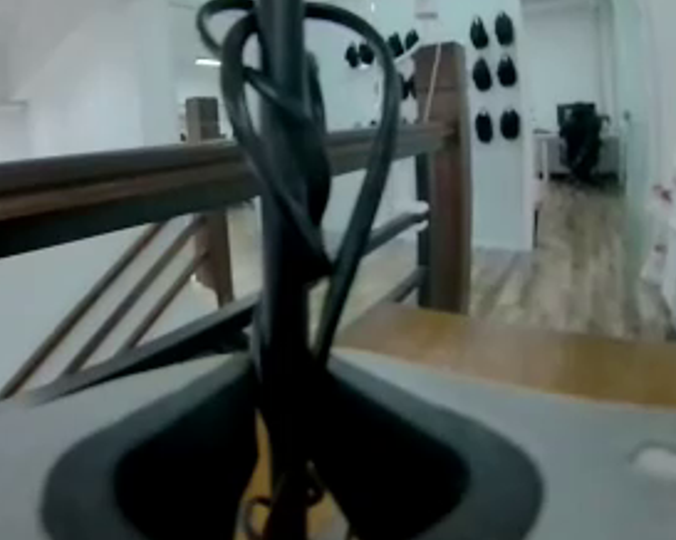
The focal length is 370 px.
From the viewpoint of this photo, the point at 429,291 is 123.7 centimeters away.
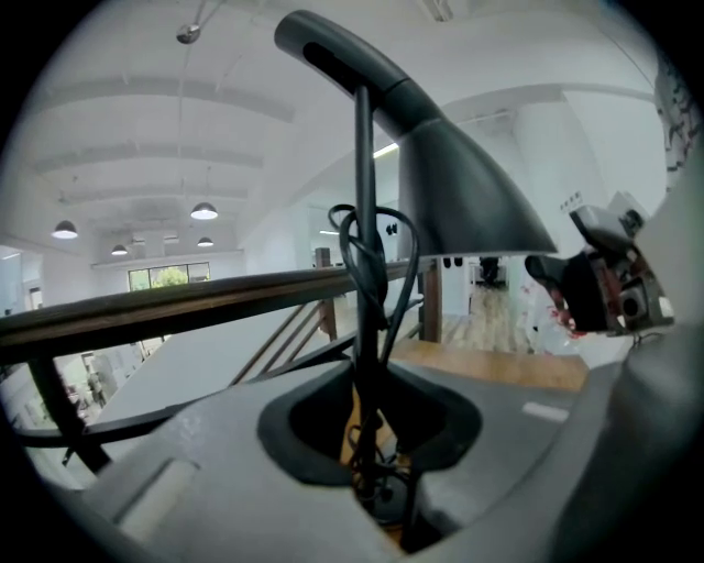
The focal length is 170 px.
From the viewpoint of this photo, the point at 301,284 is 37.7 centimeters away.
